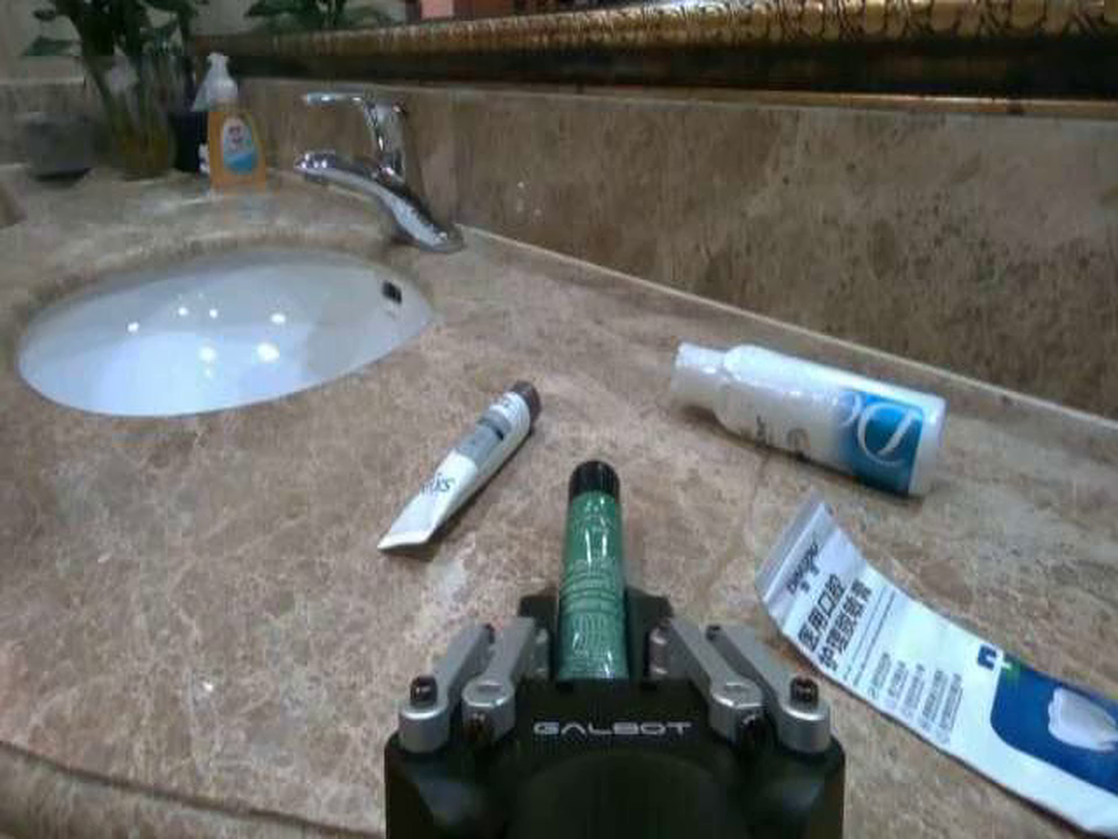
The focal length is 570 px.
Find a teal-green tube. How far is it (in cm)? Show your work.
Position in the image: (589, 574)
Opposite edges: (563, 570), (624, 570)
Apparent span = 624 − 563 = 61 px
Physical span ≈ 2.3 cm
Distance from the camera = focal length × physical span ÷ apparent span = 570 × 2.3 ÷ 61 = 21.5 cm
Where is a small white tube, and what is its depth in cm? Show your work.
Position in the image: (462, 469)
Opposite edges: (402, 547), (535, 390)
Apparent span = √((535 − 402)² + (547 − 390)²) = 206 px
Physical span ≈ 11.0 cm
Distance from the camera = focal length × physical span ÷ apparent span = 570 × 11.0 ÷ 206 = 30.4 cm
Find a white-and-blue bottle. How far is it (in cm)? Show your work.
Position in the image: (813, 415)
Opposite edges: (671, 376), (939, 451)
Apparent span = √((939 − 671)² + (451 − 376)²) = 278 px
Physical span ≈ 14.0 cm
Distance from the camera = focal length × physical span ÷ apparent span = 570 × 14.0 ÷ 278 = 28.7 cm
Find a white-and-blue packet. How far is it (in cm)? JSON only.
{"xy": [924, 661], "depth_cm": 20.5}
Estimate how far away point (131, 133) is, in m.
1.06
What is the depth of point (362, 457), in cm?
32.2
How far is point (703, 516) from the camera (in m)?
0.28
